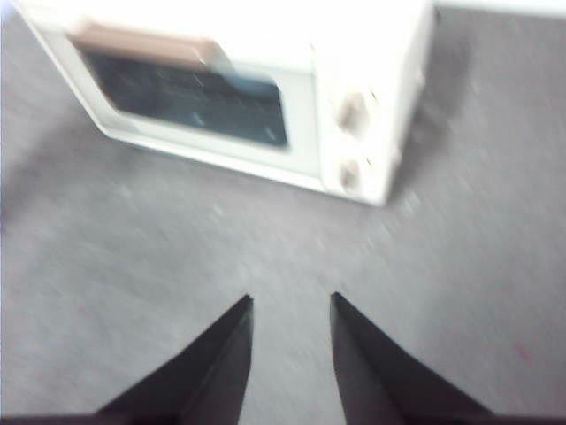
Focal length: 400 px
How far is pixel (x=84, y=270) from where the picture was taken? Reply in plain English.

Along the camera's viewing axis, pixel (x=84, y=270) is 43.3 centimetres out.

Can you measure the oven @ (x=266, y=96) to pixel (x=363, y=317)? Reply in plain English.

The oven @ (x=266, y=96) and pixel (x=363, y=317) are 28.5 centimetres apart.

Along the viewing direction, how far away is pixel (x=527, y=125)? Reply in plain English.

The scene depth at pixel (x=527, y=125) is 49.5 centimetres.

Now determine: pixel (x=361, y=25) or pixel (x=363, y=317), which is farther from the camera? Reply in plain English.

Ranking pixel (x=361, y=25) and pixel (x=363, y=317) by depth, the farther comes out as pixel (x=361, y=25).

I wonder if pixel (x=496, y=138) is further away from the camera than the oven @ (x=266, y=96). (yes/no)

yes

Estimate depth: pixel (x=125, y=48). Reply in plain English.

The depth of pixel (x=125, y=48) is 33.2 centimetres.

What's the camera depth reading for pixel (x=210, y=50)? Reply in plain English.

The range from the camera to pixel (x=210, y=50) is 31.5 centimetres.

